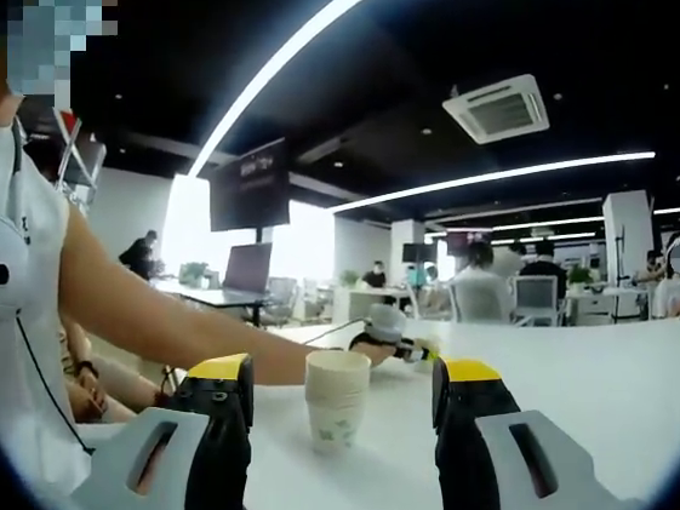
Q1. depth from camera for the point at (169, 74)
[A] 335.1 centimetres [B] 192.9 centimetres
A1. [B] 192.9 centimetres

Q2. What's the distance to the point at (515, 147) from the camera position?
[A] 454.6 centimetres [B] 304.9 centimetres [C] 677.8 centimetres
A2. [B] 304.9 centimetres

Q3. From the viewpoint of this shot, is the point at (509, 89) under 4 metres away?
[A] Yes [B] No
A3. [A] Yes

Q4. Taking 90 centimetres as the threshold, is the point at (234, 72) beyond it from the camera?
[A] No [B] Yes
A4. [B] Yes

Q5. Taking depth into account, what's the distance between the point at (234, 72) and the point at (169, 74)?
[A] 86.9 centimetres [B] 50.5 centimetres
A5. [A] 86.9 centimetres

